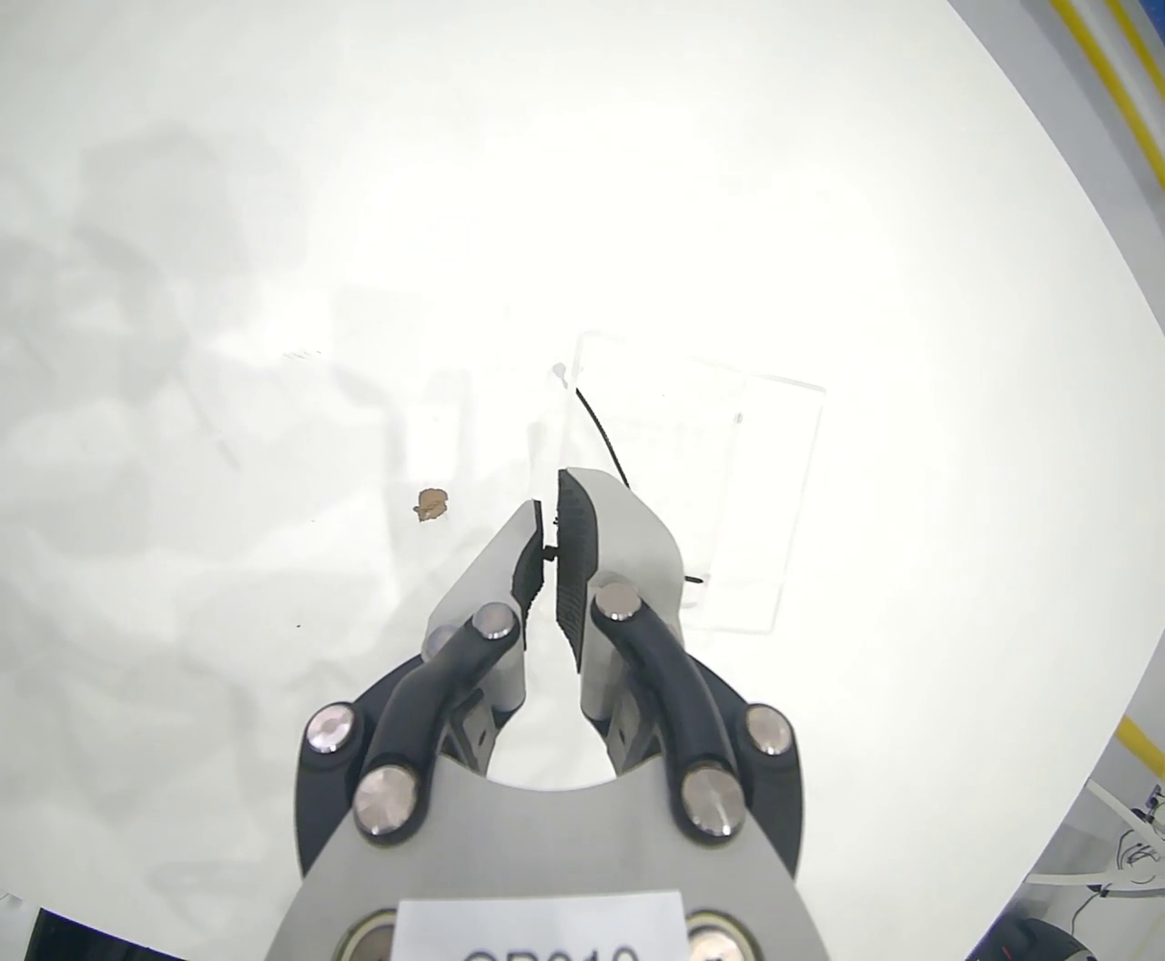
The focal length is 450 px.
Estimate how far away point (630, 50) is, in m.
0.174
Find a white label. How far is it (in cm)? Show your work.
Pixel: (612, 925)
Edge pixels: (396, 926), (684, 926)
Apparent span = 684 − 396 = 288 px
Real span ≈ 3.1 cm
Distance = focal length × real span ÷ apparent span = 450 × 3.1 ÷ 288 = 4.8 cm
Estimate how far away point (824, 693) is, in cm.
23.0
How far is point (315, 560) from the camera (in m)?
0.166
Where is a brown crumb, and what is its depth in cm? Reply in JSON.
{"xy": [430, 501], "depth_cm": 17.5}
